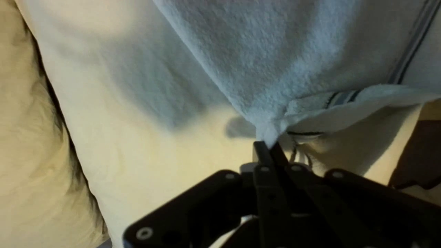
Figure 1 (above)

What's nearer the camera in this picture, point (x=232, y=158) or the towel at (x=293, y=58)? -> towel at (x=293, y=58)
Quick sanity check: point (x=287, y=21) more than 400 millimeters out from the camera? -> No.
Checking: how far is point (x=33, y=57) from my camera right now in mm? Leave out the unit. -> 274
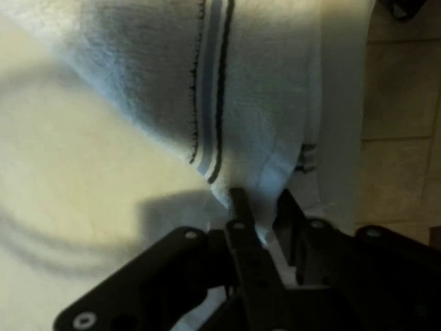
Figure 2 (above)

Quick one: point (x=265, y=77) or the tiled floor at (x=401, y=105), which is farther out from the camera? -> tiled floor at (x=401, y=105)
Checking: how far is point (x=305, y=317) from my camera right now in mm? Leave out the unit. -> 85
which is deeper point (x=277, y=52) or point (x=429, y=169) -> point (x=429, y=169)
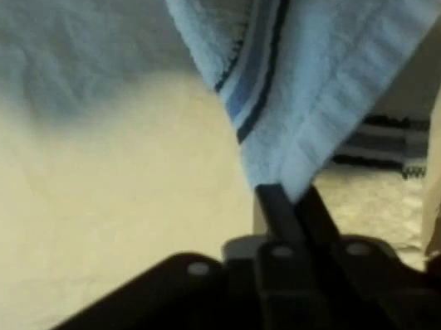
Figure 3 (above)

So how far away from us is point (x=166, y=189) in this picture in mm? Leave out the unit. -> 288
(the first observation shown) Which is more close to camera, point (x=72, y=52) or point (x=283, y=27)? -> point (x=283, y=27)
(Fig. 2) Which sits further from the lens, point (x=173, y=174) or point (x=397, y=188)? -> point (x=397, y=188)
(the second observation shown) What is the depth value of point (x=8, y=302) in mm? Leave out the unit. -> 194
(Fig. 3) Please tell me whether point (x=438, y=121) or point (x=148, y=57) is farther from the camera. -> point (x=438, y=121)
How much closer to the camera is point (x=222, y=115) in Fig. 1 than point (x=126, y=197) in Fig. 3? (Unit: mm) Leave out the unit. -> 55
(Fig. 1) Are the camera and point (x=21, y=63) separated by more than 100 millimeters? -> Yes.
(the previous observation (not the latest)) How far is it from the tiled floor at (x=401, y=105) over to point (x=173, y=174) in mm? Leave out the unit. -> 1197
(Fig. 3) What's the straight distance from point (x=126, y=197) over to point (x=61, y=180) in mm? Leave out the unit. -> 33
